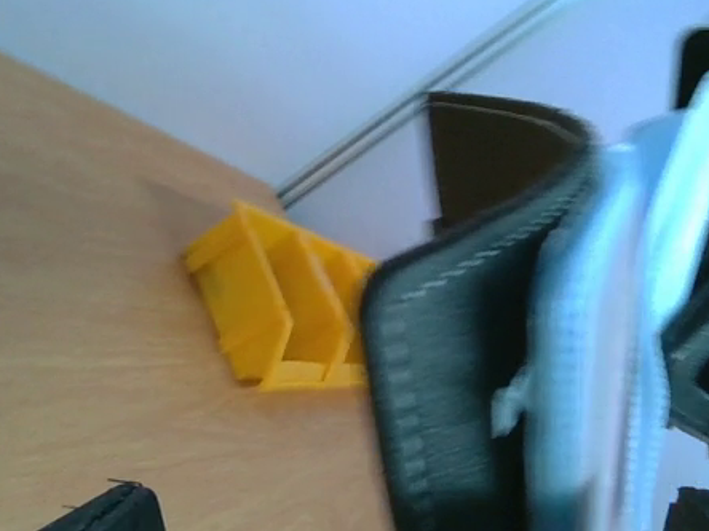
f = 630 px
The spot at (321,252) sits 78 cm from the camera.
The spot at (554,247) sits 8 cm from the camera.
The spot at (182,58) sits 68 cm from the camera.
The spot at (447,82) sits 89 cm from the camera.
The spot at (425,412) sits 7 cm from the camera.
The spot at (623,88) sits 81 cm from the camera.
